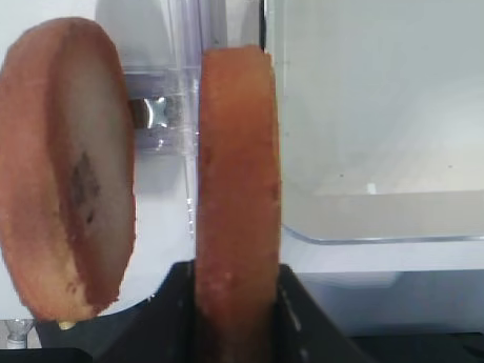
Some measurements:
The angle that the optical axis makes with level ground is 61 deg.
